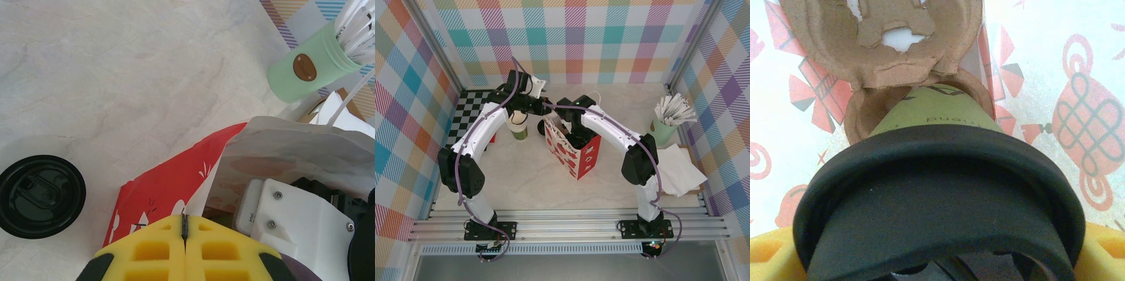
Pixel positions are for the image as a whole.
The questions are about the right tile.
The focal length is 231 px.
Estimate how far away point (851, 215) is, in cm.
5.7
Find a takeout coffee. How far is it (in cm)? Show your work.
Pixel: (937, 175)
Edge pixels: (810, 182), (1067, 182)
Size in pixels = 1067 - 810 = 257 px
Real size: about 7.0 cm
Distance = focal length * real size / size in pixels = 231 * 7.0 / 257 = 6.3 cm
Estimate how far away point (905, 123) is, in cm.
8.1
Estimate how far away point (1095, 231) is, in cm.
7.4
